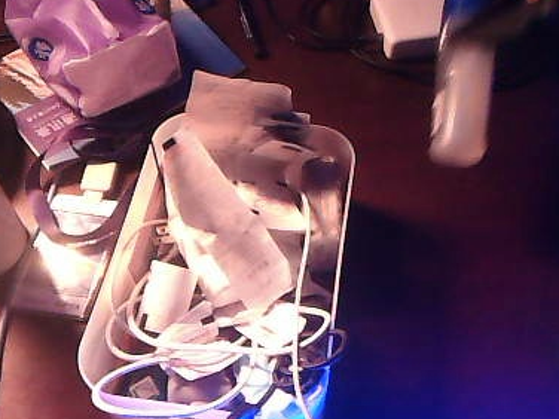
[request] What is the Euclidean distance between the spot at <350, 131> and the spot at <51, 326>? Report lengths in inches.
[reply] ~11.8 in
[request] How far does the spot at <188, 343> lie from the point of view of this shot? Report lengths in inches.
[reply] ~17.0 in
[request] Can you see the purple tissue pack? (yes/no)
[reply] yes
